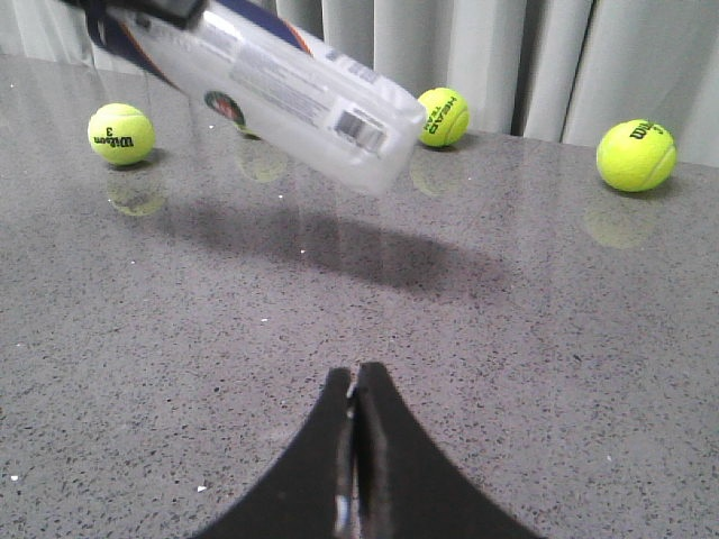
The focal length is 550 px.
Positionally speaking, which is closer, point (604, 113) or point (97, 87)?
point (604, 113)

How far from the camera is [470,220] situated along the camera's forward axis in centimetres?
50.4

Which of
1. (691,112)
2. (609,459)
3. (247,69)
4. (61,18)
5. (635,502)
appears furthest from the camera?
(61,18)

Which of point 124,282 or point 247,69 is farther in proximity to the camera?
point 124,282

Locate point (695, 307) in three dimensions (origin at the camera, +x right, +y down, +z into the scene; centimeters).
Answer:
(23.8, 3.5, 39.0)

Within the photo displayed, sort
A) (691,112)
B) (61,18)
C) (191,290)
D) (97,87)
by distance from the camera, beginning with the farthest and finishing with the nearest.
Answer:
(61,18), (97,87), (691,112), (191,290)

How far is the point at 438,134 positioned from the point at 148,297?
36.1 cm

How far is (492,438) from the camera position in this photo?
303 mm

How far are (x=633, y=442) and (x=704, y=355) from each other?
9.6 centimetres

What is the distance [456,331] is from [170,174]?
0.391 meters

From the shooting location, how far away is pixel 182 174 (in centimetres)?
61.5

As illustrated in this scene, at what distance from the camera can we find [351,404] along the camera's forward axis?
0.310 ft

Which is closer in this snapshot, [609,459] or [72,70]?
[609,459]

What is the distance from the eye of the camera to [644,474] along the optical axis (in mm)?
282

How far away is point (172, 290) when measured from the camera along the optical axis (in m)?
0.431

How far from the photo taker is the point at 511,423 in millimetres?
311

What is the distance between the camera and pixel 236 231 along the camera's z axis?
50.5 centimetres

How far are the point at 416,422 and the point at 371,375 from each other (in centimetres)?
2.0

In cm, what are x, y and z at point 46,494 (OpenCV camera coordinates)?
(-15.8, 12.2, 28.5)

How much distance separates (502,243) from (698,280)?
0.144 metres

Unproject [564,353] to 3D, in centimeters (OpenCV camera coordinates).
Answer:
(13.4, 6.2, 35.7)

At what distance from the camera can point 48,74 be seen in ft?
3.300

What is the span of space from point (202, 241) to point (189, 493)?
25.3cm
